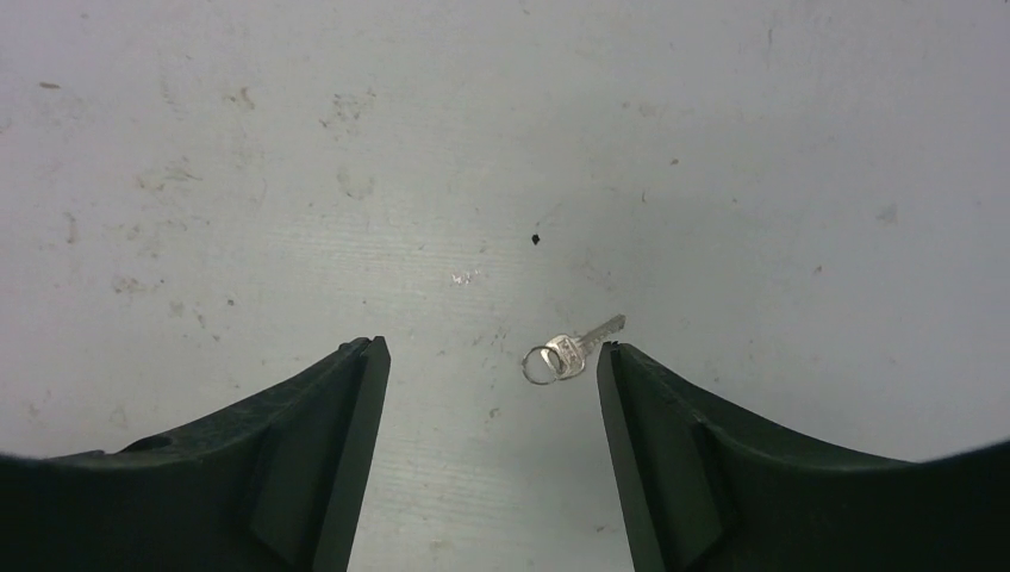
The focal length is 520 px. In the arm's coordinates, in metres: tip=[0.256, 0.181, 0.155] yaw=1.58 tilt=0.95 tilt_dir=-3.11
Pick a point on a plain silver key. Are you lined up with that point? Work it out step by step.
Plain silver key: pixel (569, 348)
Spot straight below the gripper: (503, 336)
Offset right in the picture ≈ 0.040 m
Offset up in the picture ≈ -0.007 m
Picture right, in the arm's axes = (cos(yaw), sin(yaw)) = (cos(1.58), sin(1.58)) = (-0.009, 1.000)
Picture up, in the arm's axes = (-sin(yaw), cos(yaw)) = (-1.000, -0.009)
Move = offset right × picture right + offset up × picture up = 0.040 × (-0.009, 1.000) + (-0.007) × (-1.000, -0.009) = (0.007, 0.040) m
New position = tip + move = (0.256, 0.181) + (0.007, 0.040) = (0.263, 0.221) m
Length of the move = √(0.007² + 0.040²) = 0.041 m
Lined up (within 0.02 m)? 0.041 ≥ 0.02, so no
